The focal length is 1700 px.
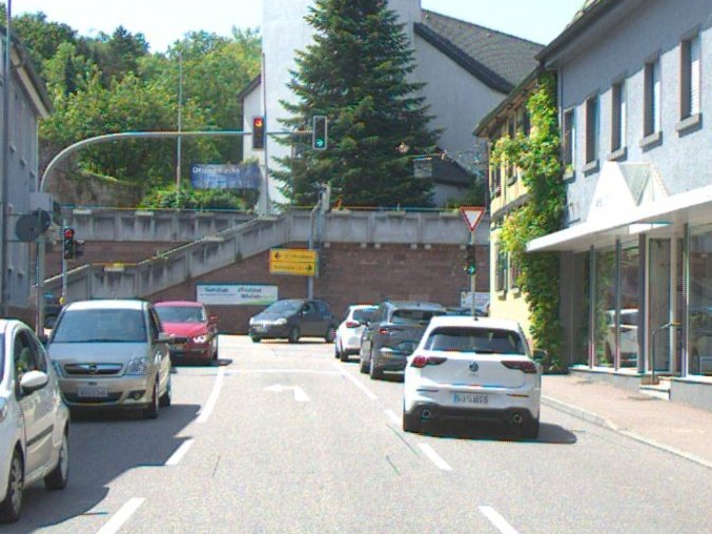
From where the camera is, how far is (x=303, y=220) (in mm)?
74423

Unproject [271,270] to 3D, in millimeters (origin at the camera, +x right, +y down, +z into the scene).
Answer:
(-3635, 139, 73844)

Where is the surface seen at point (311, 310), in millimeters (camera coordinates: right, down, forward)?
(-1575, 1497, 60362)

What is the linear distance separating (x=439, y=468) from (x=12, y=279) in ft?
85.6

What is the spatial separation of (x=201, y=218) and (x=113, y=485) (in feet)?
204

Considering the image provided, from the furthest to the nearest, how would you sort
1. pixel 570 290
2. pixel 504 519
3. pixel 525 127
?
pixel 525 127
pixel 570 290
pixel 504 519

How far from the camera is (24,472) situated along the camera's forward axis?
503 inches

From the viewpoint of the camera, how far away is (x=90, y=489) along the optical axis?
14.8 meters

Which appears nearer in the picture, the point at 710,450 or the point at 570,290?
the point at 710,450

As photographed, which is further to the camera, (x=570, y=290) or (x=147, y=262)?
(x=147, y=262)

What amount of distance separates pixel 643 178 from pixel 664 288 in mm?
3310

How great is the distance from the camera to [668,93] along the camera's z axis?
2841cm

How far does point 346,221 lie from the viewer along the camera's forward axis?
74.2m

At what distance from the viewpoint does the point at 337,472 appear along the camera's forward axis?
15817 mm

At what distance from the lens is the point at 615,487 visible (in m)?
15.5

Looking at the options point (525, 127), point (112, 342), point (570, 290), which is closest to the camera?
point (112, 342)

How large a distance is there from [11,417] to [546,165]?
25107 mm

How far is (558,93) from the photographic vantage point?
37.5m

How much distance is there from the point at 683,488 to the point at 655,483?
1.53ft

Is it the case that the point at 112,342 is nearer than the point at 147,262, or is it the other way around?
the point at 112,342

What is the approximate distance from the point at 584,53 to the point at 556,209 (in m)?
3.48

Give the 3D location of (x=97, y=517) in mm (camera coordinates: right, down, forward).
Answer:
(-1942, 1802, 12806)

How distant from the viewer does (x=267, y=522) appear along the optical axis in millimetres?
12162
